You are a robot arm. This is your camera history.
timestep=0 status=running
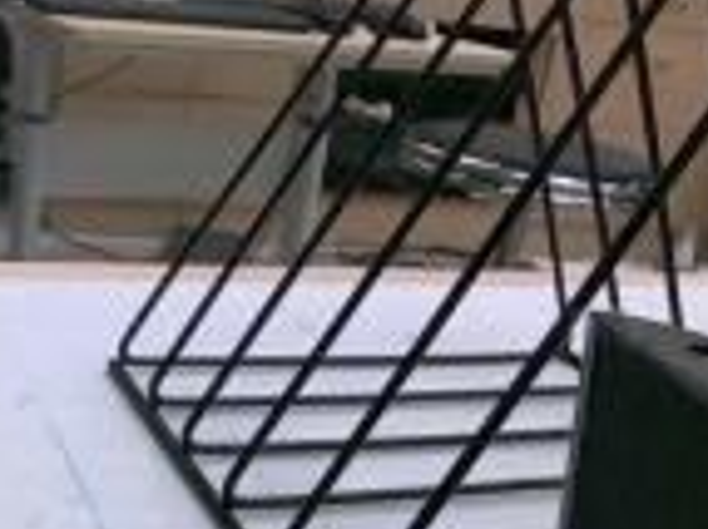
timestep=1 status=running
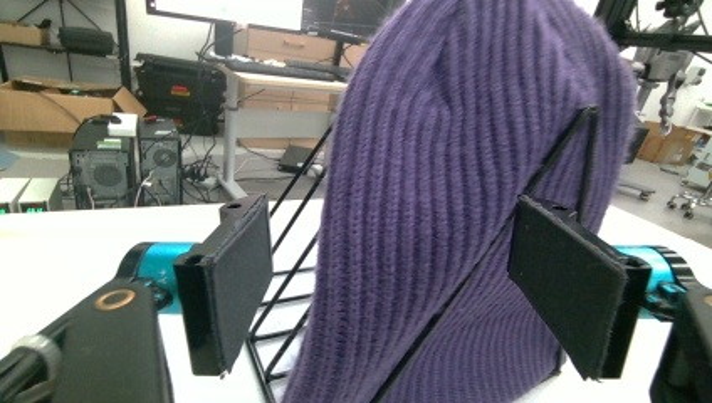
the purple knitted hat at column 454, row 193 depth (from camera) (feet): 0.4
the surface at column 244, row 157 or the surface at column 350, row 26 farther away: surface at column 244, row 157
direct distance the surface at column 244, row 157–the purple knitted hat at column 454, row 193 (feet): 8.0
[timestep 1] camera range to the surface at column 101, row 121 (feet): 4.5
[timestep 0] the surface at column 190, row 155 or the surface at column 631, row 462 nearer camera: surface at column 631, row 462
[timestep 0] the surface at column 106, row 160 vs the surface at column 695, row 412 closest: surface at column 695, row 412
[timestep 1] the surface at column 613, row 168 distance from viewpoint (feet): 0.6
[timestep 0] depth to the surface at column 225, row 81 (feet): 6.9
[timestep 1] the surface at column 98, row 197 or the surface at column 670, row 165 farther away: surface at column 670, row 165
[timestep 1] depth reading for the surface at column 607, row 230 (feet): 1.7
